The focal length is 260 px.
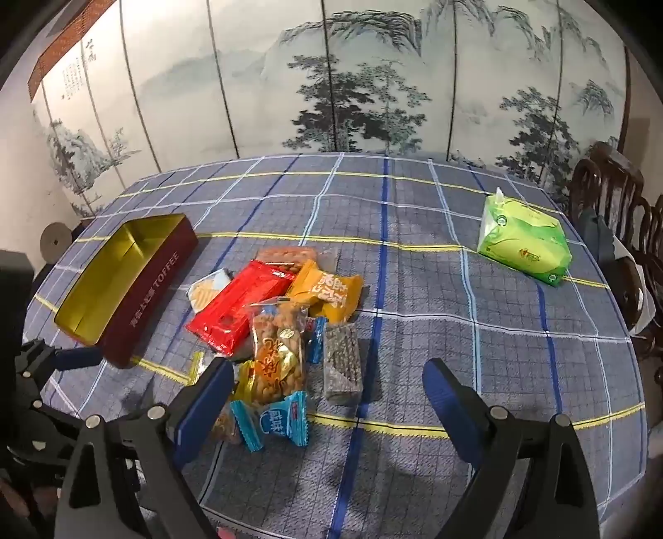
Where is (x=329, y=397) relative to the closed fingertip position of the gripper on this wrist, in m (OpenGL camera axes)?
(0.001, -0.043, -0.041)

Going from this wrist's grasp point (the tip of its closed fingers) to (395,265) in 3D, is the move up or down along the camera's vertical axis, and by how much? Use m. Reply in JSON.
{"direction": "up", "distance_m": 0.062}

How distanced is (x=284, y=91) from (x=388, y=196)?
0.797m

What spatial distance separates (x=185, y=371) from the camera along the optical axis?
8.43 inches

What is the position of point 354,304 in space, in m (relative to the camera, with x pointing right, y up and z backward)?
(0.026, -0.017, -0.243)

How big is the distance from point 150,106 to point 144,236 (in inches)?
42.76

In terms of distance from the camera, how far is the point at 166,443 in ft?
0.181

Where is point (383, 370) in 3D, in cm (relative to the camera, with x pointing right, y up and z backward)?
(4.9, -7.2, -20.7)

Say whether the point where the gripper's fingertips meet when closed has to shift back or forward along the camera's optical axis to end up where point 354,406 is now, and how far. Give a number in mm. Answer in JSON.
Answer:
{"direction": "forward", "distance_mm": 60}

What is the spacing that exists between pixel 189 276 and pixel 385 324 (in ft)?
0.834

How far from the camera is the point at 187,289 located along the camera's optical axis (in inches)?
11.34

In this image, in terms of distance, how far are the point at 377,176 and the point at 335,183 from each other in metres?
0.087

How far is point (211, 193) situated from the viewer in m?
0.480

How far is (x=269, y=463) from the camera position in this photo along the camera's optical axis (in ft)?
0.527

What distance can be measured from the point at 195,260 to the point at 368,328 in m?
0.257

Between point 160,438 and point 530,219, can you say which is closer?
point 160,438

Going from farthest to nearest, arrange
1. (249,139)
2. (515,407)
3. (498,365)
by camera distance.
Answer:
1. (249,139)
2. (498,365)
3. (515,407)

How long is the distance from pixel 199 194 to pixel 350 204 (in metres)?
0.345

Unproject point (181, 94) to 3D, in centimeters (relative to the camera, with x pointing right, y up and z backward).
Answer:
(-68.4, 90.7, -79.5)

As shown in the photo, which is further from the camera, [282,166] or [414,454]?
[282,166]

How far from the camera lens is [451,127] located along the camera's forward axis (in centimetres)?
81.5

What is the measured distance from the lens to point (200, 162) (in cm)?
109.7

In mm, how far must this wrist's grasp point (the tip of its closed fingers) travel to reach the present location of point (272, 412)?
75

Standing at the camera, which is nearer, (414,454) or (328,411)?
(414,454)

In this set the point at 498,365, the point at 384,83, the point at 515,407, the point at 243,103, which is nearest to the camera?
the point at 515,407

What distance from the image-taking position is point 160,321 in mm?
259

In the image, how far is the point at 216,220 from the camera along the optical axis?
0.395 metres
